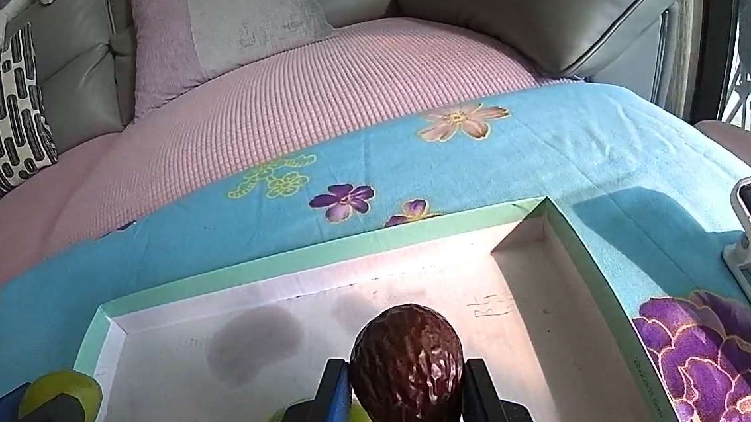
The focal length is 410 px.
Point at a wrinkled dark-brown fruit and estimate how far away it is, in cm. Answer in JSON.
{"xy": [404, 371], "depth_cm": 10.4}
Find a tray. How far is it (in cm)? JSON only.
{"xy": [195, 362], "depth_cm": 20.8}
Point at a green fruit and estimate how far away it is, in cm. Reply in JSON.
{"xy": [73, 383], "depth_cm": 13.6}
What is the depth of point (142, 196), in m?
0.389
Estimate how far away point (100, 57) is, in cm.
69.9
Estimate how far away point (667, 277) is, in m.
0.185
